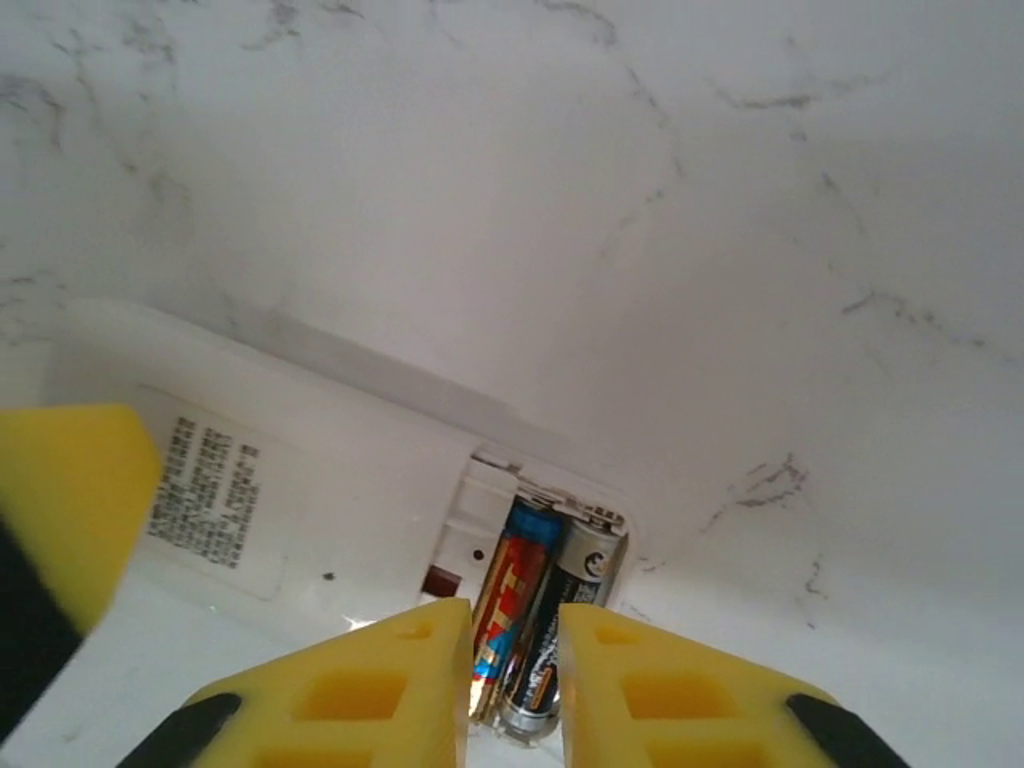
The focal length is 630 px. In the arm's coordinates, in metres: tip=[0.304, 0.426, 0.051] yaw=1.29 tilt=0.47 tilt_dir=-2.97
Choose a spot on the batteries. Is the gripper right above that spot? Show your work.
Batteries: pixel (509, 586)
Going straight down, the gripper lands at: (542, 584)
Gap right in the image ≈ -0.006 m
Gap up in the image ≈ -0.001 m
Image right, in the arm's axes = (cos(yaw), sin(yaw)) = (cos(1.29), sin(1.29)) = (0.277, 0.961)
Image up, in the arm's axes = (-sin(yaw), cos(yaw)) = (-0.961, 0.277)
Move = gap right × image right + gap up × image up = -0.006 × (0.277, 0.961) + (-0.001) × (-0.961, 0.277) = (-0.001, -0.006) m
Target = tip + move = (0.304, 0.426) + (-0.001, -0.006) = (0.303, 0.420) m
Length of the move = √((-0.001)² + (-0.006)²) = 0.006 m
Lined up (within 0.02 m)? 0.006 < 0.02, so yes
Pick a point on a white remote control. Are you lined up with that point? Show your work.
White remote control: pixel (320, 464)
Going straight down, the gripper lands at: (542, 584)
Gap right in the image ≈ -0.042 m
Gap up in the image ≈ 0.021 m
Image right, in the arm's axes = (cos(yaw), sin(yaw)) = (cos(1.29), sin(1.29)) = (0.277, 0.961)
Image up, in the arm's axes = (-sin(yaw), cos(yaw)) = (-0.961, 0.277)
Move = gap right × image right + gap up × image up = -0.042 × (0.277, 0.961) + 0.021 × (-0.961, 0.277) = (-0.032, -0.035) m
Target = tip + move = (0.304, 0.426) + (-0.032, -0.035) = (0.272, 0.391) m
Length of the move = √((-0.032)² + (-0.035)²) = 0.047 m
Lined up (within 0.02 m)? 0.047 ≥ 0.02, so no
